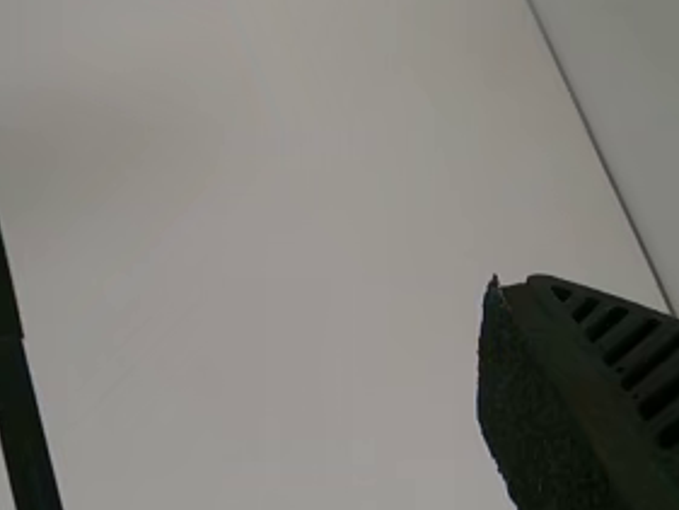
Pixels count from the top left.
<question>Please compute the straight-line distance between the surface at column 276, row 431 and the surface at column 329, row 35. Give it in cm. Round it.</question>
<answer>It's about 21 cm.</answer>
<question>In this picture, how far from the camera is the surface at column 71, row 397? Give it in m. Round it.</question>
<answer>Approximately 0.40 m.</answer>
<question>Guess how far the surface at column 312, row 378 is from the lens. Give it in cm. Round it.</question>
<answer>The camera is 43 cm from the surface at column 312, row 378.</answer>
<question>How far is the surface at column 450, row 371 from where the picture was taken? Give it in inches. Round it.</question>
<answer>I'd say 17 in.</answer>
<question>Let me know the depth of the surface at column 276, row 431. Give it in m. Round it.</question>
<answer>The depth is 0.41 m.</answer>
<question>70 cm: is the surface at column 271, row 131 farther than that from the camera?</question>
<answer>Nope</answer>
